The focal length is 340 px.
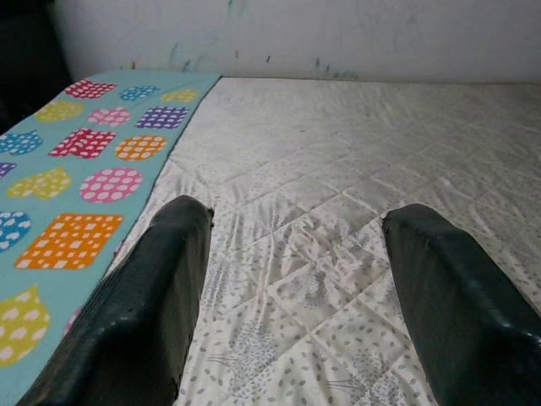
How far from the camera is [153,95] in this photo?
113.8 cm

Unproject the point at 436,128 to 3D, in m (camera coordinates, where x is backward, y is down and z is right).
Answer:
(-0.990, -0.205, 0.470)

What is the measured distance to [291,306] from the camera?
1.661ft

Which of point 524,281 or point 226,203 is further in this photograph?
point 226,203

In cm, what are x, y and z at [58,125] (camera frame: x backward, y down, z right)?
(-95.7, -20.6, -59.1)

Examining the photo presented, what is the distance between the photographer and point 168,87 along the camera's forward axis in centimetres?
118.9

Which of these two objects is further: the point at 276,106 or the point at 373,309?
the point at 276,106

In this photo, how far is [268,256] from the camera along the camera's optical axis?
586mm

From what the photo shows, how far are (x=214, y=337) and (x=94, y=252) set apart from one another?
0.28 m

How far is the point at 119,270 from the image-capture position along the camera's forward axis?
0.06m

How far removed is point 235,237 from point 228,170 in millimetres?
226

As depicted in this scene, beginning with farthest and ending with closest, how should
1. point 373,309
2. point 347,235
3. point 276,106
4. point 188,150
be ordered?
point 276,106 → point 188,150 → point 347,235 → point 373,309

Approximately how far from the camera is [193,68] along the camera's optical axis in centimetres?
133.1

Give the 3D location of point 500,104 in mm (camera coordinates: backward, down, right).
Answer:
(-1131, -312, 743)

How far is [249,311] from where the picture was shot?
0.50m

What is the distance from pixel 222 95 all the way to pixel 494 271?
117.6 centimetres

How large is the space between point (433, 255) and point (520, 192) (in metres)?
0.83

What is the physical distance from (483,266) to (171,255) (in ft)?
0.20

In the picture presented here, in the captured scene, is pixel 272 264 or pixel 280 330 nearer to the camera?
pixel 280 330

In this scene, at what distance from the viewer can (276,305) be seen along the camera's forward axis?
1.665 feet

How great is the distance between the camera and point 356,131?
96.2 centimetres

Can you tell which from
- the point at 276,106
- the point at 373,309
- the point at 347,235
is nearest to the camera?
the point at 373,309

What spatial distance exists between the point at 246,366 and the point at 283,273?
160 millimetres
